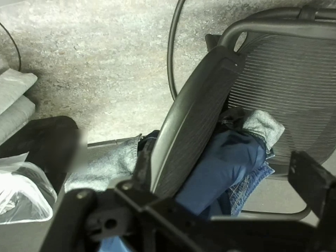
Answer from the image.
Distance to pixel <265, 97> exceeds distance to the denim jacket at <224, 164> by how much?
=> Approximately 41.0 cm.
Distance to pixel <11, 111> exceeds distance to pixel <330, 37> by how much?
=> Approximately 70.9 cm.
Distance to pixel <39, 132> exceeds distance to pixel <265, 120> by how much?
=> Approximately 81.2 cm.
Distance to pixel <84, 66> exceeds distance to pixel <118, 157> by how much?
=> Approximately 76.4 cm.
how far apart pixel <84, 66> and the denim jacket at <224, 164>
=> Approximately 108.7 cm.
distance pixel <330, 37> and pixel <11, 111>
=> Approximately 126.2 cm.
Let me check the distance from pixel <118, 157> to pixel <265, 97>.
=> Approximately 56.1 cm.
